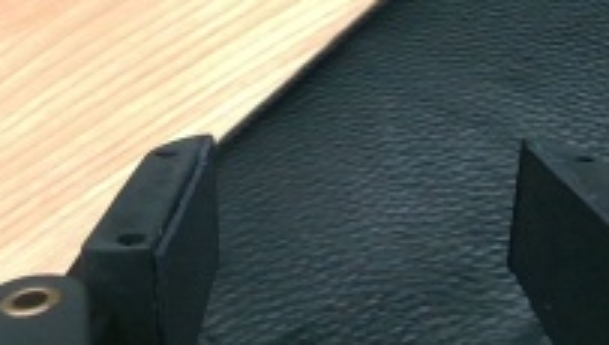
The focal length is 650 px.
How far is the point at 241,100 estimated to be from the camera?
0.615 feet

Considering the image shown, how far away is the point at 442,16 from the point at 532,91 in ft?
0.112

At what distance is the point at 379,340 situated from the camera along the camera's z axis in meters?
0.123

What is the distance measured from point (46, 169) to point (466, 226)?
0.368ft

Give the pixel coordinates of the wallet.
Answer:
[505, 151]

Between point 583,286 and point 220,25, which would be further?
point 220,25

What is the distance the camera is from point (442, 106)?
0.156 metres

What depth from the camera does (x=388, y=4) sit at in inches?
7.14

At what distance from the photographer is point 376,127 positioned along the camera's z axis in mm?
154

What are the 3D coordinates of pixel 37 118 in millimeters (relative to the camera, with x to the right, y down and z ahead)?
(-78, -16, 189)

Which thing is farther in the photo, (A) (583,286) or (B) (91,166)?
(B) (91,166)

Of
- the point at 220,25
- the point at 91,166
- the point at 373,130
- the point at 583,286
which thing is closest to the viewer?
the point at 583,286

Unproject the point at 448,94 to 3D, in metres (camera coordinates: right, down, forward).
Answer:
(0.035, -0.019, 0.158)

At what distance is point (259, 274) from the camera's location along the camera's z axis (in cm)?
13.4

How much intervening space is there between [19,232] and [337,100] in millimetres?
87

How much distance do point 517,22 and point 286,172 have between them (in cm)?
7.6

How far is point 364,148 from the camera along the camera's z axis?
0.495ft

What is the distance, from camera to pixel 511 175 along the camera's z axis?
142 millimetres
